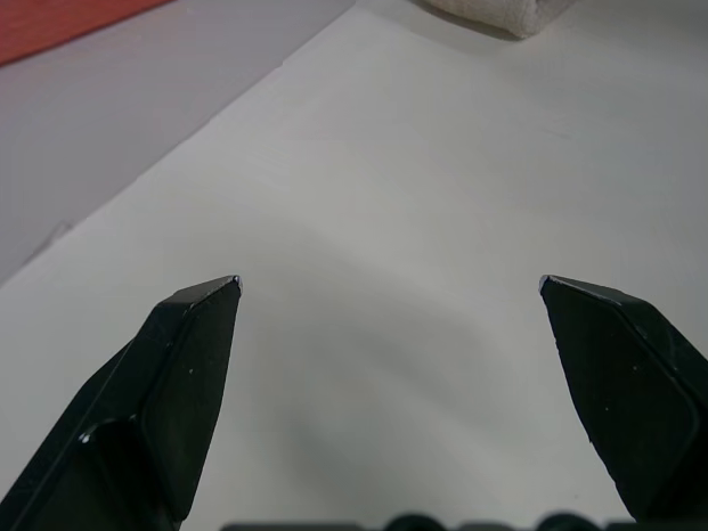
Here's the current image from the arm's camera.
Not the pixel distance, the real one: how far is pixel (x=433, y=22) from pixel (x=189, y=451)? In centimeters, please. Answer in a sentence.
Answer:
The real-world distance between pixel (x=433, y=22) and pixel (x=189, y=451) is approximately 35.3cm.
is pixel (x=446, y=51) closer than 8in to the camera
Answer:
No.
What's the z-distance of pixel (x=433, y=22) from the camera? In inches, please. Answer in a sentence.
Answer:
Relative to the camera, pixel (x=433, y=22) sits at a depth of 13.3in.
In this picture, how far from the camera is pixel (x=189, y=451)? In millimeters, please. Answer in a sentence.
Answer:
In this image, the depth of pixel (x=189, y=451) is roughly 71mm.
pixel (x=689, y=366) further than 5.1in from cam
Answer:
No.
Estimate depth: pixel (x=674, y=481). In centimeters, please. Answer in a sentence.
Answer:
Looking through the camera, pixel (x=674, y=481) is about 6.3cm away.
